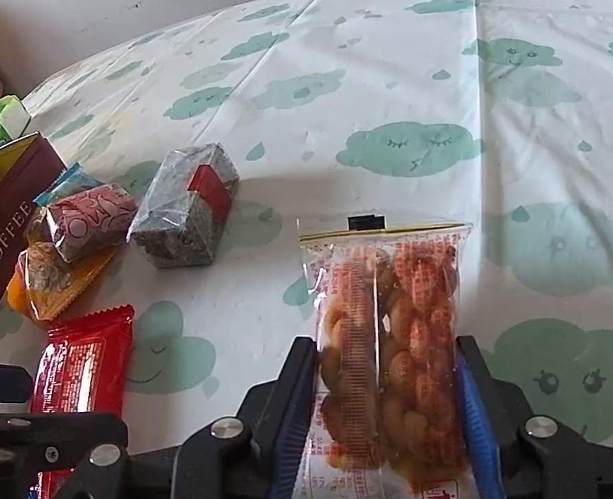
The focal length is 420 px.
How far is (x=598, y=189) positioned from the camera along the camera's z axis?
0.473 ft

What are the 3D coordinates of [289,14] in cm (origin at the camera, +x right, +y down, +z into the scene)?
(-2.8, -25.5, 41.0)

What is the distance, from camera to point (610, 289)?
117mm

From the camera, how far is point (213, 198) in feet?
0.65

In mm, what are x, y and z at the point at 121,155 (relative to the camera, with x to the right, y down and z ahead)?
(-149, -71, 305)

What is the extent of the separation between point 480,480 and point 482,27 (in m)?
0.31

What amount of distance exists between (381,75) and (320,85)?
42 mm

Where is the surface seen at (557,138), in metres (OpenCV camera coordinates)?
(0.119, -0.054, 0.170)

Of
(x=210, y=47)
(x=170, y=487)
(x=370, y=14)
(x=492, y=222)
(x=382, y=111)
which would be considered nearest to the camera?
(x=170, y=487)

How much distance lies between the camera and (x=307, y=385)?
0.10m

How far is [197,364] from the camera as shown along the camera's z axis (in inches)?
6.23

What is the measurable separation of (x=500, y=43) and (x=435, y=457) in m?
0.27

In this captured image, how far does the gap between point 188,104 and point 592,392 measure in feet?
1.08

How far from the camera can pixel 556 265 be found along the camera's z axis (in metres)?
0.13

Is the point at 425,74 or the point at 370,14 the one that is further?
the point at 370,14

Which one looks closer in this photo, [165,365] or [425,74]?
[165,365]

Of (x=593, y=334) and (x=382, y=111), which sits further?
(x=382, y=111)

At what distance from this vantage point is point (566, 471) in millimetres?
56

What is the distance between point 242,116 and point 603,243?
22.9 cm

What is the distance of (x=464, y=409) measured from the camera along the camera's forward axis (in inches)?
3.63

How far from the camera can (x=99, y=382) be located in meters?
0.15

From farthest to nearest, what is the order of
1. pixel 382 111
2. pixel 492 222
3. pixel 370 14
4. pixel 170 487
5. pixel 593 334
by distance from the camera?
pixel 370 14 → pixel 382 111 → pixel 492 222 → pixel 593 334 → pixel 170 487

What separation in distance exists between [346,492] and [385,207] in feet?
0.38
